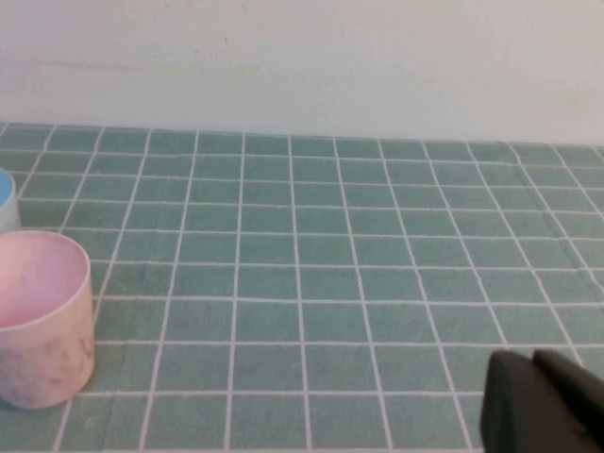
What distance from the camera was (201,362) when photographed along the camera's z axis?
0.349 meters

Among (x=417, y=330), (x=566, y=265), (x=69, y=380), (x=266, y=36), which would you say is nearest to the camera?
(x=69, y=380)

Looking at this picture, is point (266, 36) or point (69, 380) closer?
point (69, 380)

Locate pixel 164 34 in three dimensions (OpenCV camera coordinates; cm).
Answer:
(-11.3, -17.4, 49.8)

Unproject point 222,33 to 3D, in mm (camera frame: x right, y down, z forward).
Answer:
(-63, -176, 501)

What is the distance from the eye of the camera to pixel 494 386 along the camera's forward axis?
109 mm

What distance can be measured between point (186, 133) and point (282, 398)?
30.4 centimetres

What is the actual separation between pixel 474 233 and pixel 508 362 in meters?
0.378

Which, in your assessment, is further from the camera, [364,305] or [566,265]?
[566,265]

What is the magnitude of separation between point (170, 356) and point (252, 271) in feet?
0.298

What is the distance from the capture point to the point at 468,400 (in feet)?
1.130

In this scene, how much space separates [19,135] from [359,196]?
0.311 metres

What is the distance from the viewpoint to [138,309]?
1.235 feet

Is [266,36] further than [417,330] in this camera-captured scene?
Yes

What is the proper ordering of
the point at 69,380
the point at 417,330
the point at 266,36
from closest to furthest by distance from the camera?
the point at 69,380 < the point at 417,330 < the point at 266,36

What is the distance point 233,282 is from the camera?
15.82 inches

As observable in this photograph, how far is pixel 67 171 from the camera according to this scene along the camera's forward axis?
0.486 m

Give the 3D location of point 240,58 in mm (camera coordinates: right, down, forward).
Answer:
(-49, -159, 516)

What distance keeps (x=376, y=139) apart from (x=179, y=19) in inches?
8.47

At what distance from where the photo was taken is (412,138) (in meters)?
0.575

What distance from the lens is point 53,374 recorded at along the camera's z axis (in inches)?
11.79

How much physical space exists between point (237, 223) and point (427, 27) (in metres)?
0.247

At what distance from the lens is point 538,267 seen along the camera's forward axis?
0.441 meters
